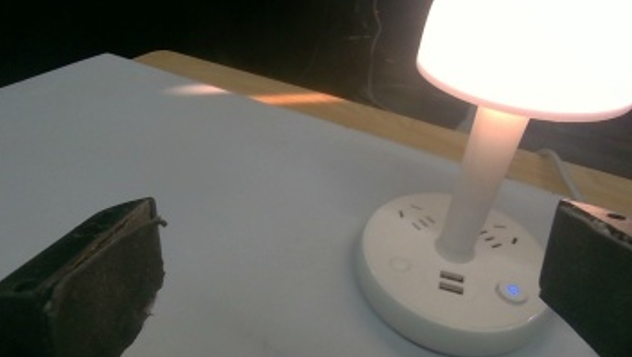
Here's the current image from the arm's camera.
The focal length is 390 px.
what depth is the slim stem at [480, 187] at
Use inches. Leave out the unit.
7.9
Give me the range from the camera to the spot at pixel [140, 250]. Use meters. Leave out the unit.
0.078
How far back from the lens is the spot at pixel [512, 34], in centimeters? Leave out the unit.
13.9
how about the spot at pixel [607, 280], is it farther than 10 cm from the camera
no
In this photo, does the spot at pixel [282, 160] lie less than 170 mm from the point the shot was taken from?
no
